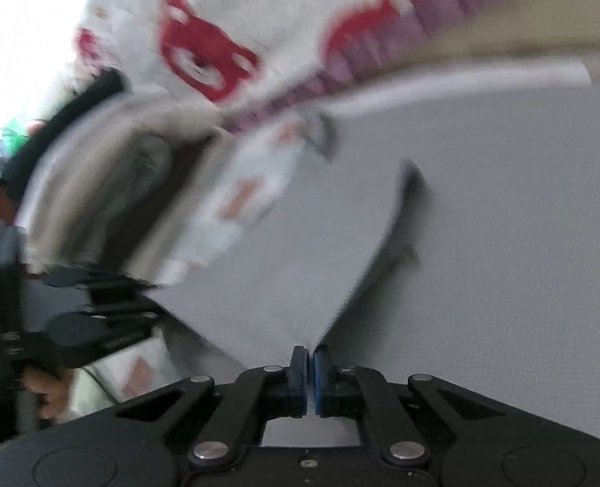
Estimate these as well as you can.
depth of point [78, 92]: 14.4 inches.
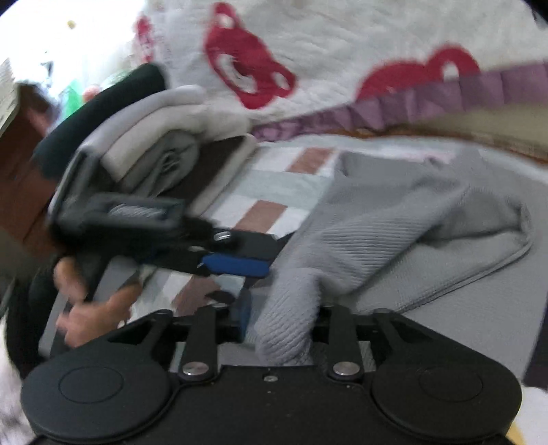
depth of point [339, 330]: 3.0 inches.
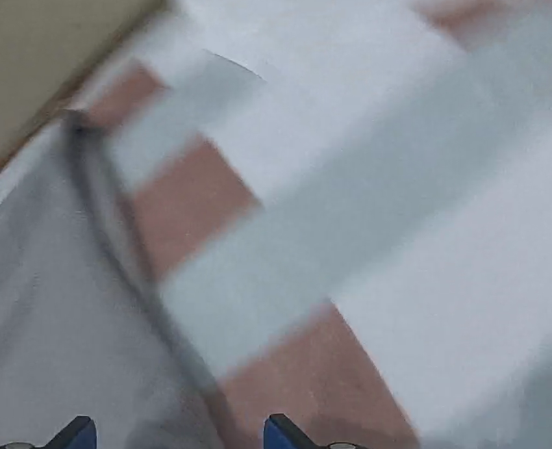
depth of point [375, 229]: 7.8 inches.
